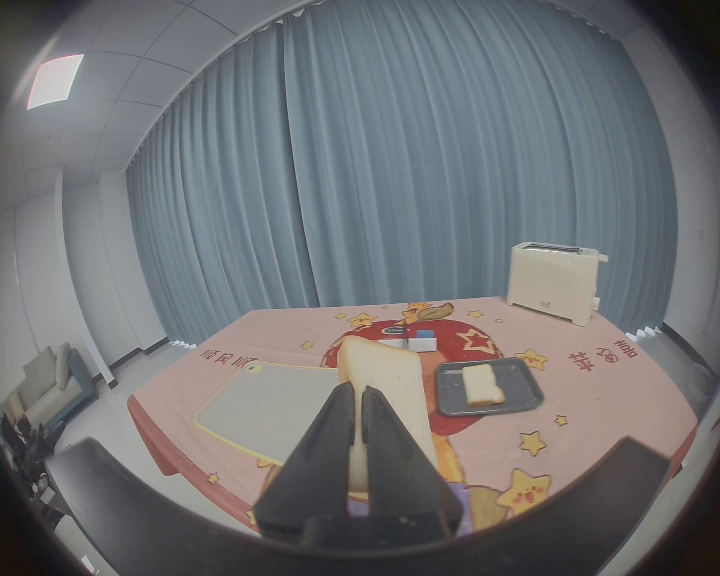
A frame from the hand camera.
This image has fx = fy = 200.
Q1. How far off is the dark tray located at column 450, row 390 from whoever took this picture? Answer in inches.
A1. 10.1 inches.

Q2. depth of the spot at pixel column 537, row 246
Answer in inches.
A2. 15.9 inches.

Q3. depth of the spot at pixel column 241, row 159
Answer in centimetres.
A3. 106.2 centimetres.

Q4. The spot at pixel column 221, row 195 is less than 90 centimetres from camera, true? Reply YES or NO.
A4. NO.

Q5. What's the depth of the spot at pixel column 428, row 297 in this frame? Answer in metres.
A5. 1.081 metres.

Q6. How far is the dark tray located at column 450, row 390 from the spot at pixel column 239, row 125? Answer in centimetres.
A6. 178.1 centimetres.

